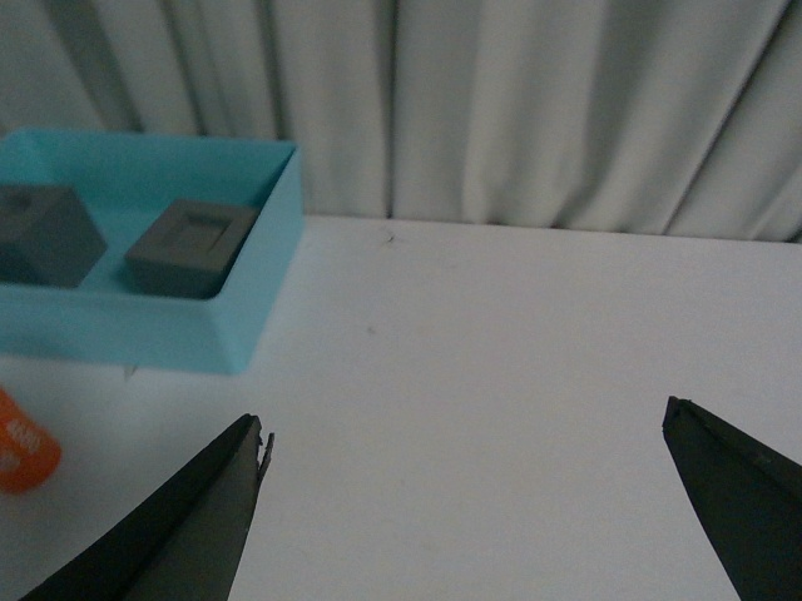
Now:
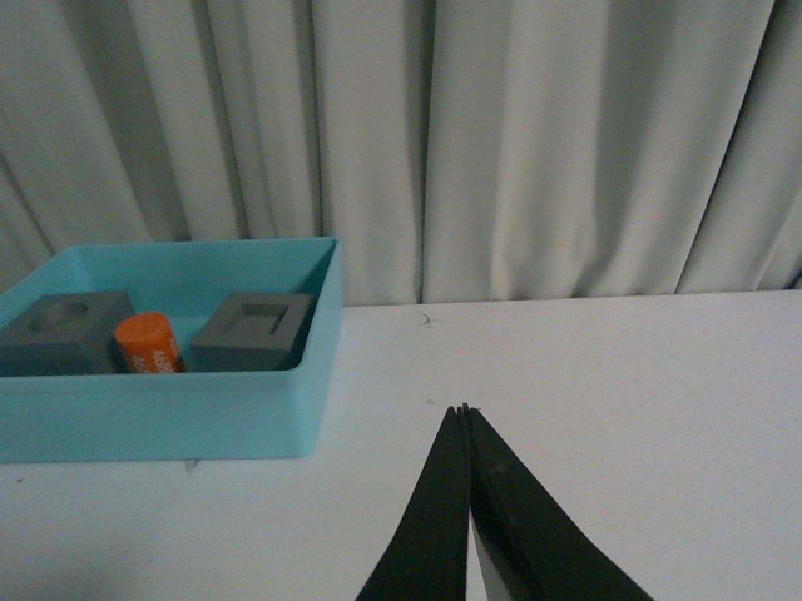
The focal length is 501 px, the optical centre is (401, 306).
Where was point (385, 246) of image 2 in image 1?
[351, 155]
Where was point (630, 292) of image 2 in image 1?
[616, 228]
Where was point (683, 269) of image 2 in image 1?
[675, 210]
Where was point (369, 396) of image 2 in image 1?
[312, 318]
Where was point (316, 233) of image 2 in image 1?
[276, 135]
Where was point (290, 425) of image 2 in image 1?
[216, 348]
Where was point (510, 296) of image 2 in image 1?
[485, 220]
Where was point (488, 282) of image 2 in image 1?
[460, 204]
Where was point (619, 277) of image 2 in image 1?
[605, 211]
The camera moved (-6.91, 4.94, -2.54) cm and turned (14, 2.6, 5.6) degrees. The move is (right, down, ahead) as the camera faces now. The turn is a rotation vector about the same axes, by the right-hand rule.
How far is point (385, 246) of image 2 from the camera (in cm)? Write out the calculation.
Match in image 1: (351, 155)
Lens distortion: small
Corrected for the turn = (351, 155) rotated by (-14, -2.6, -5.6) degrees = (322, 287)
Shift in x = 322 - 385 = -63 px
Pixels from centre = 322 - 401 = -79 px
Depth = (focal length * move right - pixels from centre * move ahead) / shift = (501 * (-6.91) - (-79) * (-2.54)) / (-63) = (-3461.91 - 200.66) / (-63) = -3662.57 / (-63) = 58.1 cm
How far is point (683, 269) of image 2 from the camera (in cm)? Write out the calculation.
Match in image 1: (675, 210)
Lens distortion: small
Corrected for the turn = (675, 210) rotated by (-14, -2.6, -5.6) degrees = (636, 310)
Shift in x = 636 - 683 = -47 px
Pixels from centre = 636 - 401 = 235 px
Depth = (focal length * move right - pixels from centre * move ahead) / shift = (501 * (-6.91) - 235 * (-2.54)) / (-47) = (-3461.91 - (-596.9)) / (-47) = -2865.01 / (-47) = 61.0 cm
